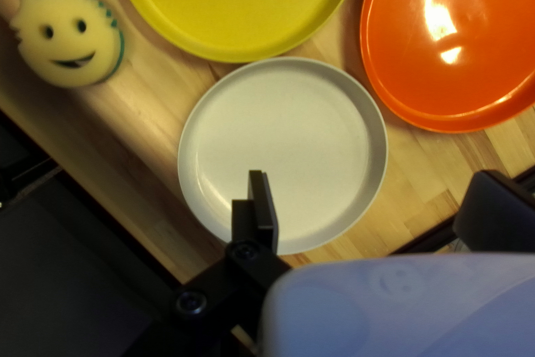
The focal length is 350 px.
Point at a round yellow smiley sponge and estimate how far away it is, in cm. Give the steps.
Position in the image: (67, 31)
Edges: (19, 43), (123, 43)
Apparent size = 123 - 19 = 104 px
True size ≈ 10.1 cm
Depth = focal length * true size / apparent size = 350 * 10.1 / 104 = 34.0 cm
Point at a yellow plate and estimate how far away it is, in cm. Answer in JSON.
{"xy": [237, 31], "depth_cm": 38.5}
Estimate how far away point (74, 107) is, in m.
0.414
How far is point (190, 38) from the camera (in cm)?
38.4
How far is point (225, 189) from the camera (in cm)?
44.9
